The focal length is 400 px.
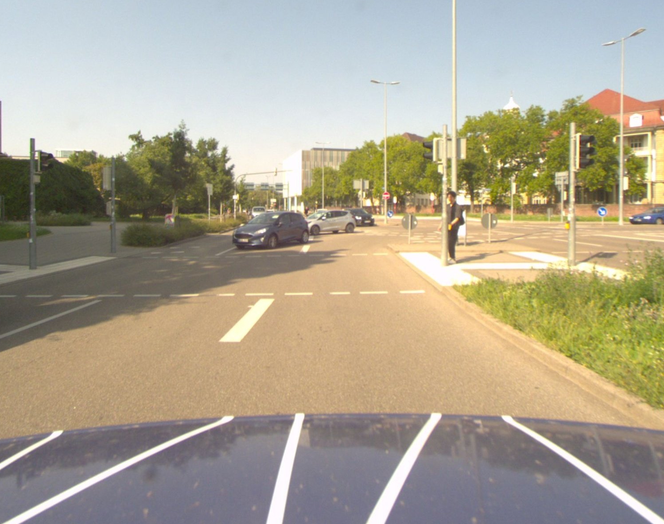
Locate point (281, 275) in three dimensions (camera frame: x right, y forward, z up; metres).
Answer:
(-1.32, 10.11, -0.32)

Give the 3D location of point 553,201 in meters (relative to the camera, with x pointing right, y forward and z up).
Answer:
(40.49, 77.18, 11.53)

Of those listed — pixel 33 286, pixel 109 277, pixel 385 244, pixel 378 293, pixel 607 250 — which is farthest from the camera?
pixel 385 244

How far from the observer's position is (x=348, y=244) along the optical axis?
17.8 m

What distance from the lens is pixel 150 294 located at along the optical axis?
26.6ft

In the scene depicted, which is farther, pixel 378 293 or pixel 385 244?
pixel 385 244

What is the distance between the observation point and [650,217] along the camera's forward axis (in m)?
30.8

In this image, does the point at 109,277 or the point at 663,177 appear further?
the point at 663,177

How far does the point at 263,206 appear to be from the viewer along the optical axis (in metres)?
49.6

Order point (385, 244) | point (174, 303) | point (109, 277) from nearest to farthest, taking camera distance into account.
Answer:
point (174, 303) < point (109, 277) < point (385, 244)

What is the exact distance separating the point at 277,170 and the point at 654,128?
66347mm

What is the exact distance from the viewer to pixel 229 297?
25.6 ft

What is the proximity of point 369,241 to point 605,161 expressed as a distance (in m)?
60.7

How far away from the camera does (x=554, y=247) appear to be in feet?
51.7

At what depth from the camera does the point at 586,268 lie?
10837 mm

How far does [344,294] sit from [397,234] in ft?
51.9

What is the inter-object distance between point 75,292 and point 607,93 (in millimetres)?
94411

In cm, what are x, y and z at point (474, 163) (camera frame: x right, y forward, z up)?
(1964, 5685, 1397)

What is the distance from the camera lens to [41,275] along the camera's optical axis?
1015 cm

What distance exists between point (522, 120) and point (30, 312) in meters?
74.1

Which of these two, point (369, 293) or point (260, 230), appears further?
point (260, 230)

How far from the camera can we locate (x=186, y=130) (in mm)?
19833

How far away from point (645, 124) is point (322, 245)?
7756cm
